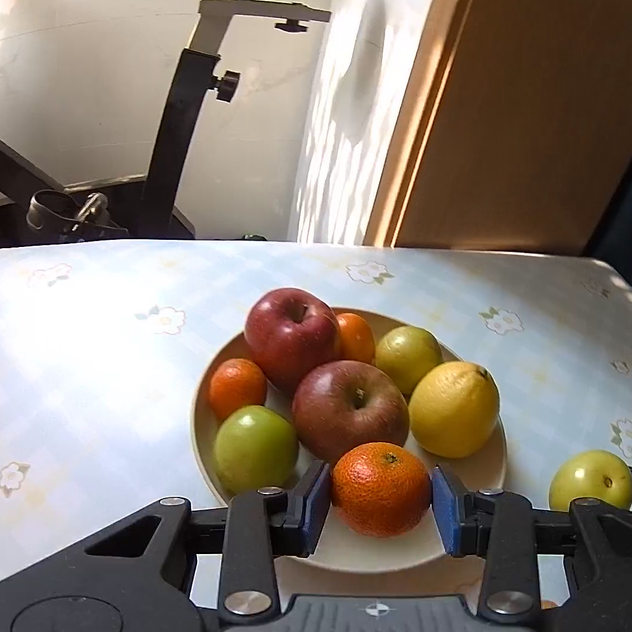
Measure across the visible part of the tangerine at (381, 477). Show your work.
Physical span ≈ 3.3 cm
Edges: (381, 442), (381, 537)
Span in pixels = 537 - 442 = 95 px
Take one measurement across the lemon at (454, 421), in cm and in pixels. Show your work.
Physical span ≈ 5.9 cm
Edges: (454, 362), (454, 457)
Span in pixels = 457 - 362 = 95 px
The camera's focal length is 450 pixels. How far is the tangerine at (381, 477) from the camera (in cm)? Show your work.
Distance = focal length * physical span / span in pixels = 450 * 3.3 / 95 = 15.6 cm
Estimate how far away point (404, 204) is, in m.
0.470
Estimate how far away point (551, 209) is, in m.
0.526
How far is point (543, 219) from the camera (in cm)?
53.5
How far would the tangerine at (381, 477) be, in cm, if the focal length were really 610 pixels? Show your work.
Distance = focal length * physical span / span in pixels = 610 * 3.3 / 95 = 21.2 cm
